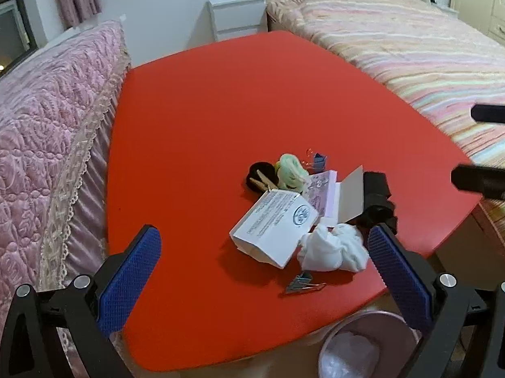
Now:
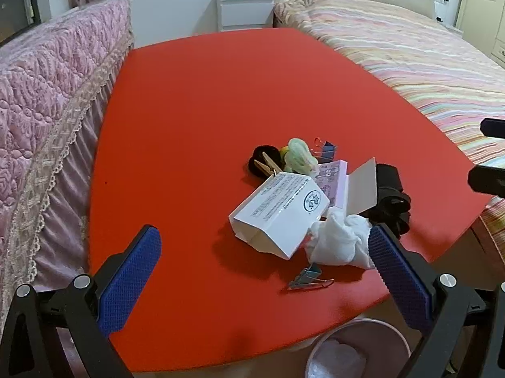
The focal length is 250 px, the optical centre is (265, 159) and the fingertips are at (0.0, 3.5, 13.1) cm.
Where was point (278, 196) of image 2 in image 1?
[270, 213]
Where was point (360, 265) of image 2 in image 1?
[349, 269]
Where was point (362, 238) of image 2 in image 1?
[347, 246]
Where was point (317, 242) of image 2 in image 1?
[305, 253]
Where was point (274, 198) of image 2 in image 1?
[266, 215]
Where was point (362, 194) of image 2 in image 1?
[351, 202]
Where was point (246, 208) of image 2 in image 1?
[242, 226]
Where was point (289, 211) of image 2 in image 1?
[280, 226]
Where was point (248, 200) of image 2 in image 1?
[244, 218]
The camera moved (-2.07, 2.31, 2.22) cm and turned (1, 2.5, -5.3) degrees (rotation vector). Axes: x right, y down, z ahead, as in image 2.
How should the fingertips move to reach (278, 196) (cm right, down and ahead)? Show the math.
Match in image 1: (270, 213)
Lens distortion: small
Corrected for the turn = (270, 213) rotated by (-1, -2.5, 5.3) degrees = (254, 217)
Parallax in x = 254 - 278 = -24 px
Pixels from centre = 254 - 265 = -11 px
Depth = (focal length · move right - pixels from centre · move ahead) / parallax = (250 · (-2.07) - (-11) · 2.22) / (-24) = (-517.5 - (-24.42)) / (-24) = -493.08 / (-24) = 20.5 cm
Right of the camera = (x - centre x) · depth / focal length = (278 - 265) · 20.5 / 250 = 1.1 cm
Down from the camera = (y - centre y) · depth / focal length = (196 - 159) · 20.5 / 250 = 3.0 cm
From the fingertips = (right, down, depth) - fingertips = (1.1, 3.0, 20.5) - (0.0, 3.5, 13.1) = (1.1, -0.5, 7.4) cm
Between the fingers? no
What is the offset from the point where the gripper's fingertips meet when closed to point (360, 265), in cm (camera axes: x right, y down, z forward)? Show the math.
Match in image 1: (349, 269)
Lens distortion: too large to triangulate
Estimated depth ≈ 18.2 cm
Right of the camera ≈ 7.8 cm
Down from the camera ≈ 8.8 cm
From the fingertips = (right, down, depth) - fingertips = (7.8, 8.8, 18.2) - (0.0, 3.5, 13.1) = (7.8, 5.3, 5.1) cm
Between the fingers? no
